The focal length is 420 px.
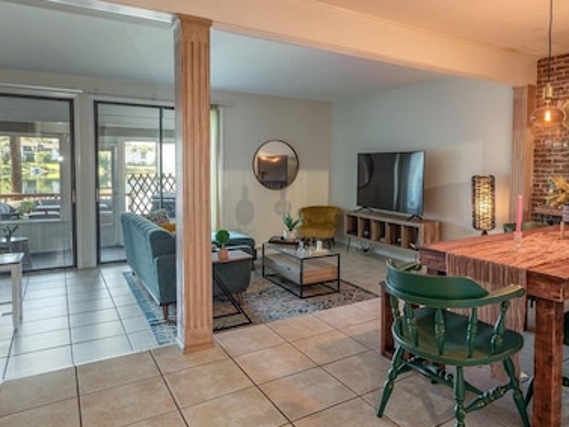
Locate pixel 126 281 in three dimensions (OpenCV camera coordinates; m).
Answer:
(-1.84, 0.79, 5.38)

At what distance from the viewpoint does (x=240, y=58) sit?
467 cm

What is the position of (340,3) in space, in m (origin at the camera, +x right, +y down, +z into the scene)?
(0.46, -1.68, 3.20)

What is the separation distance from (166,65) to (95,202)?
2.25 metres

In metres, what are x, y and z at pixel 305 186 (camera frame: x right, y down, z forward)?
(0.44, -0.52, 7.64)

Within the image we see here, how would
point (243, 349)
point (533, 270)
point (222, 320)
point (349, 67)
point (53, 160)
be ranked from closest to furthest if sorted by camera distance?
point (533, 270)
point (243, 349)
point (222, 320)
point (349, 67)
point (53, 160)

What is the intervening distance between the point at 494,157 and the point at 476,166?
0.28 metres

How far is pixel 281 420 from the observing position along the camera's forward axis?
227cm

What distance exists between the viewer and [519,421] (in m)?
2.09

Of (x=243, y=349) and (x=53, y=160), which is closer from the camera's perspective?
(x=243, y=349)

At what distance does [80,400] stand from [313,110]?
5981 mm

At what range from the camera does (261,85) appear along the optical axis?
6.20 meters

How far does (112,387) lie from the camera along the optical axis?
2.74 metres

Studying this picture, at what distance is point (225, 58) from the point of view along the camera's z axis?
470 centimetres

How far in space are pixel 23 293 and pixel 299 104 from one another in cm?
480

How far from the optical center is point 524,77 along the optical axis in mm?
4416

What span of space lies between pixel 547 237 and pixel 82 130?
5.71 metres

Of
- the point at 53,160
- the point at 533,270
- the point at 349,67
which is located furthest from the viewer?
the point at 53,160

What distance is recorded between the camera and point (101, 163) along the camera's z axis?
625 cm

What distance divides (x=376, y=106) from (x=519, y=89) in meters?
2.50

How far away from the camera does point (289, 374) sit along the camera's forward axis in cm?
274

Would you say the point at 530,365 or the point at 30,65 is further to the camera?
the point at 30,65

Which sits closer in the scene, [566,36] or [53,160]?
[566,36]
